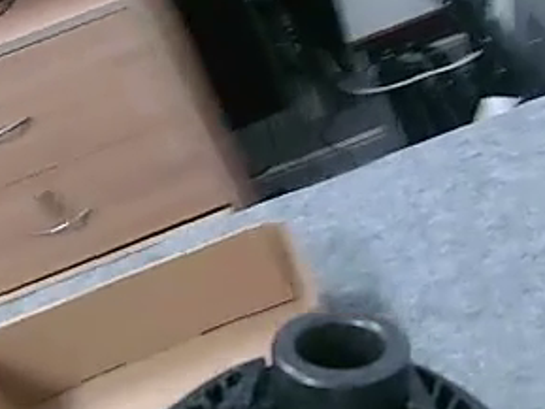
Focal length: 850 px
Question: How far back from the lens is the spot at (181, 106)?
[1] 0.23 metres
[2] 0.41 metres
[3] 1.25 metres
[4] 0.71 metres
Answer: 3

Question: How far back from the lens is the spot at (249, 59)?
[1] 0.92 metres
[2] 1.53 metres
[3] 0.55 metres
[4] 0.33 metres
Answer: 2

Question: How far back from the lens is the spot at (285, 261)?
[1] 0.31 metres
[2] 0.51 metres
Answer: 2

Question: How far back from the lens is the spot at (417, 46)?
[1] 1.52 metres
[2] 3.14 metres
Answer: 1

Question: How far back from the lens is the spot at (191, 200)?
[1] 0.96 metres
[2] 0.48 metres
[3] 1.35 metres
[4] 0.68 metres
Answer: 3

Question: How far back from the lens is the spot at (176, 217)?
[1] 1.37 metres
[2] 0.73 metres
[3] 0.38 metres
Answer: 1

